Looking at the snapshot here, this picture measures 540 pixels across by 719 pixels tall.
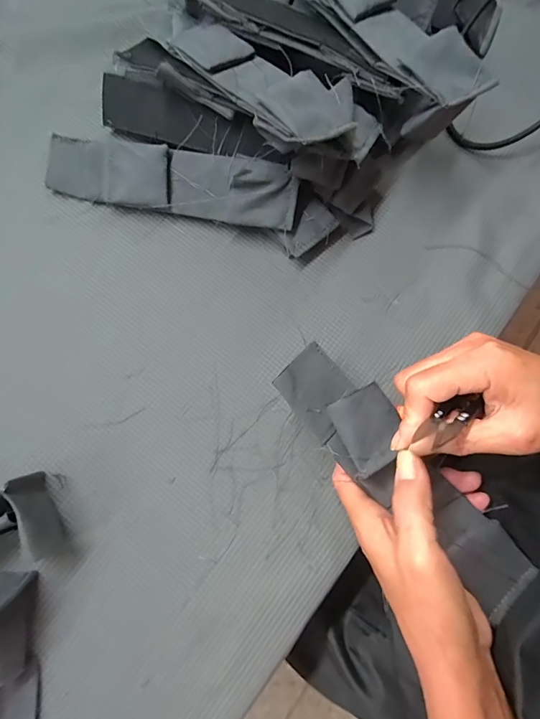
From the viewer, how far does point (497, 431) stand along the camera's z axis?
21.0 centimetres

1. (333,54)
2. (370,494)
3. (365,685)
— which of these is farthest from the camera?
(365,685)

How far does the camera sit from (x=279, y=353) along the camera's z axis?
31.3 centimetres

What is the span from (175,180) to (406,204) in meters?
0.187

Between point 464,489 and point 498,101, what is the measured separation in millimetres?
344

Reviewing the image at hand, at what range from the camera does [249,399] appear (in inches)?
12.04

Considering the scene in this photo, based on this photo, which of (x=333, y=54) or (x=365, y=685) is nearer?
(x=333, y=54)

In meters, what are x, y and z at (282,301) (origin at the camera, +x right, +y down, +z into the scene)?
(0.010, -0.046, 0.322)

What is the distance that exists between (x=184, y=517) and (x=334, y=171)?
0.273 metres

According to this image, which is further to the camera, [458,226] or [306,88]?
[458,226]

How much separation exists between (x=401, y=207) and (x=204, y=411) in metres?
0.230

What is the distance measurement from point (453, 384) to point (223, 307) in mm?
176

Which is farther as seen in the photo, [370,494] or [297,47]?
[297,47]

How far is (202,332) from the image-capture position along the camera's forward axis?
0.311 m

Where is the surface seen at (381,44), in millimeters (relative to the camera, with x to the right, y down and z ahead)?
(76, -216, 279)

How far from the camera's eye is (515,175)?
1.139 ft

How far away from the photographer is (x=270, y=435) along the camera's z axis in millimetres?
302

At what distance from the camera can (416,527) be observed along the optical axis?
0.204 meters

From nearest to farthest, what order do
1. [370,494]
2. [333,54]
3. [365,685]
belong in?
[370,494] < [333,54] < [365,685]

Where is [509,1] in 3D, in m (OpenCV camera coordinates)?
(0.225, -0.337, 0.384)

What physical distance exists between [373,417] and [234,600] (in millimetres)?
159

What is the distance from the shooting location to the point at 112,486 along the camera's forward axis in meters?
0.288

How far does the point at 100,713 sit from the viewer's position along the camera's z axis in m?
0.263
